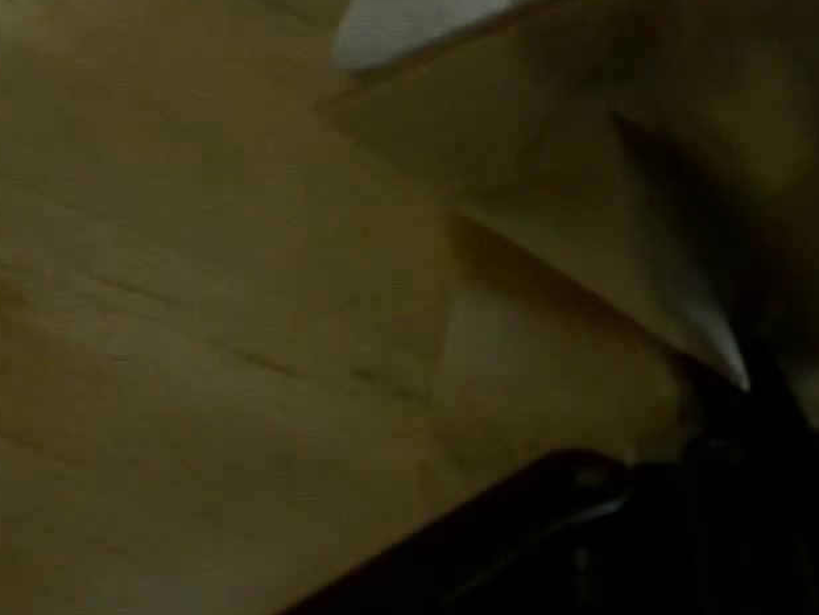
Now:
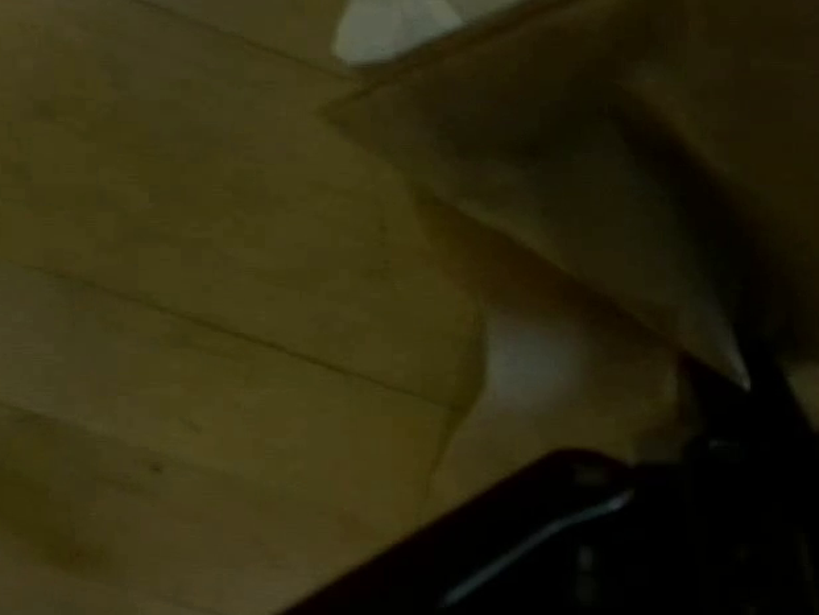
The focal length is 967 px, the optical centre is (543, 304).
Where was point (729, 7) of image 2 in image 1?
moved
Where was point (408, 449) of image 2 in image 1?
[236, 37]
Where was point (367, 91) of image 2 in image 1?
moved
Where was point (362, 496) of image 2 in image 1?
[192, 84]
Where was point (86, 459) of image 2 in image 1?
out of view
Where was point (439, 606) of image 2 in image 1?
on the gripper
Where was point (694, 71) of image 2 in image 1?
moved
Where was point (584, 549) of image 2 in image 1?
on the gripper
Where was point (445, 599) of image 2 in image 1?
on the gripper
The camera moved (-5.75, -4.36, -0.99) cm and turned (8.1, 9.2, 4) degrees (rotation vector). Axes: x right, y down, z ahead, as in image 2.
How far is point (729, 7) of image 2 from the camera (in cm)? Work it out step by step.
Match in image 1: it moved, so can't triangulate
Estimated depth ≈ 14.1 cm
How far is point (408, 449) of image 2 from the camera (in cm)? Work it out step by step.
Match in image 1: (236, 37)
Lens distortion: small
Without the rotation = (236, 37) rotated by (-8.1, -9.2, -4) degrees = (51, 195)
Parallax in x = 51 − 408 = -357 px
Pixels from centre = 51 − 543 = -492 px
Depth = (focal length × move right − pixels from centre × move ahead) ÷ parallax = (967 × (-5.75) − (-492) × (-0.99)) ÷ (-357) = (-5560.25 − 487.08) ÷ (-357) = -6047.33 ÷ (-357) = 16.9 cm
